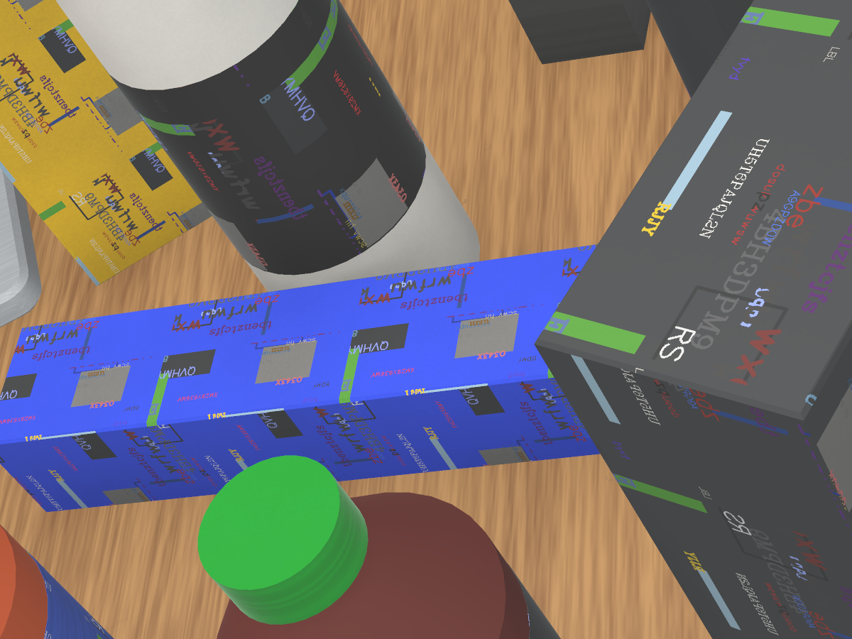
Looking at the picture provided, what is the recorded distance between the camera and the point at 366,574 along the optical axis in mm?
422

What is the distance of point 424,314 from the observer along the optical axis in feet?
1.883

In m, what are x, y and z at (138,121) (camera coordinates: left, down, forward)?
(0.086, -0.059, 0.655)

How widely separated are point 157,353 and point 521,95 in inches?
5.56

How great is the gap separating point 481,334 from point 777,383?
20.7 centimetres

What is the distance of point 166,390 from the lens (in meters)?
0.595

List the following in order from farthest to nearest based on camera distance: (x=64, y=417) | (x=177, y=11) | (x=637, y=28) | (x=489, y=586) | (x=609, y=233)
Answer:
(x=637, y=28)
(x=64, y=417)
(x=177, y=11)
(x=489, y=586)
(x=609, y=233)

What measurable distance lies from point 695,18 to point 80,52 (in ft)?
0.633

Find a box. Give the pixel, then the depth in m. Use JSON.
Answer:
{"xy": [294, 385], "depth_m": 0.577}

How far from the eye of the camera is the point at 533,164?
64.5cm

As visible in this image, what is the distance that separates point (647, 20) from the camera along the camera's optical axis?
26.01 inches

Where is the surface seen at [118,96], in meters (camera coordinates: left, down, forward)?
(0.090, -0.065, 0.647)

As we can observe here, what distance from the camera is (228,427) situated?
0.585 meters

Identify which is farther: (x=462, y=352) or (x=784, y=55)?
(x=462, y=352)

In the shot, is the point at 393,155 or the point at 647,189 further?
the point at 393,155

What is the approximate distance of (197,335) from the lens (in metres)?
0.604

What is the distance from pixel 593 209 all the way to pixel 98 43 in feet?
0.516

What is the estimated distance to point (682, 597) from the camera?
20.96 inches
